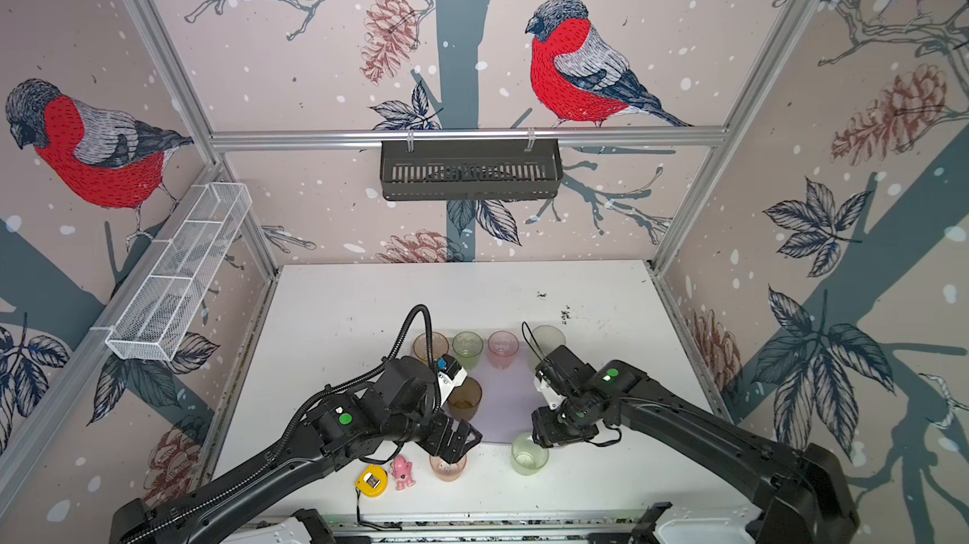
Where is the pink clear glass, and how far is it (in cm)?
(503, 348), 103.4 cm
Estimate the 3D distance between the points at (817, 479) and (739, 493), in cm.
7.7
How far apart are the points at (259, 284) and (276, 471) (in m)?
0.901
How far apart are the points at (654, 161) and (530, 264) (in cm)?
42.1
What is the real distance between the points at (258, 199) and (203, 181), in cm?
15.7
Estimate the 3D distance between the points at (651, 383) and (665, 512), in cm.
25.8
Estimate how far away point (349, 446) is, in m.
0.497
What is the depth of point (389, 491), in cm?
82.7
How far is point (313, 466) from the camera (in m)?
0.468
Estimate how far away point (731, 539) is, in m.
0.503
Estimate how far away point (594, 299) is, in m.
1.146
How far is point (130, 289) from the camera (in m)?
0.696
